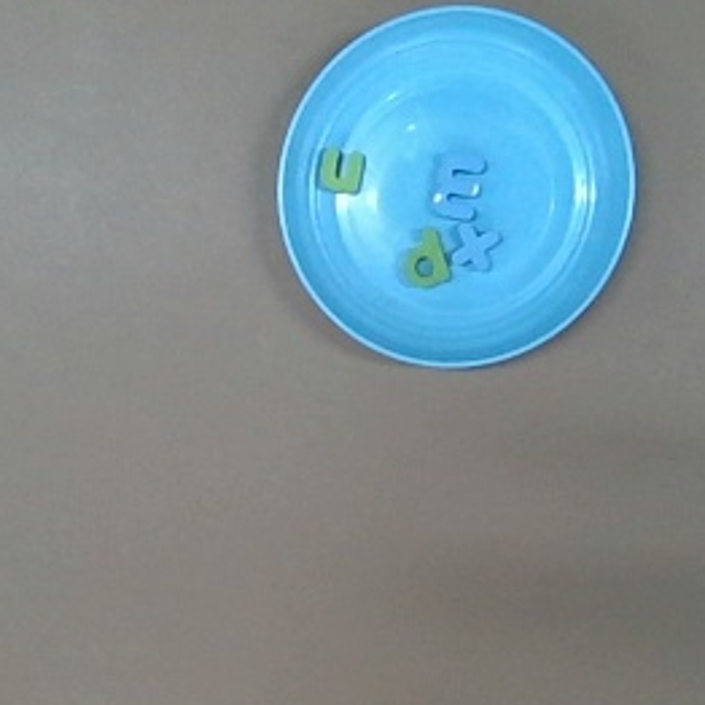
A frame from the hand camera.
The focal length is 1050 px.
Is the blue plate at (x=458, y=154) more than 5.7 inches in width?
yes
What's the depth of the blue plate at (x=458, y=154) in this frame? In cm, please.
around 60.2 centimetres
